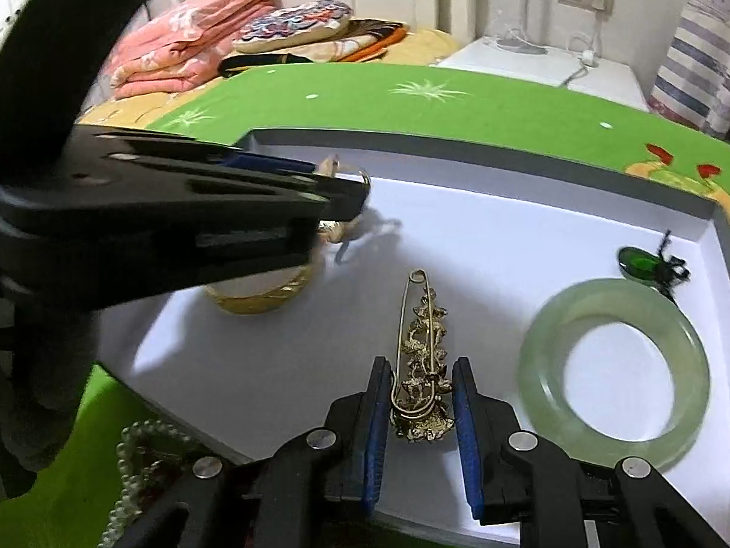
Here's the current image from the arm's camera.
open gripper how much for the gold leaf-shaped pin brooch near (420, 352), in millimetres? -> 18 mm
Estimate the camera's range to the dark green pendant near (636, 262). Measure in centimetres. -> 16 cm
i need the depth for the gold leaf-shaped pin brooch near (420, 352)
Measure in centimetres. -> 13 cm
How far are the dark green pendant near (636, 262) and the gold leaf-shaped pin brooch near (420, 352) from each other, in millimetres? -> 113 mm
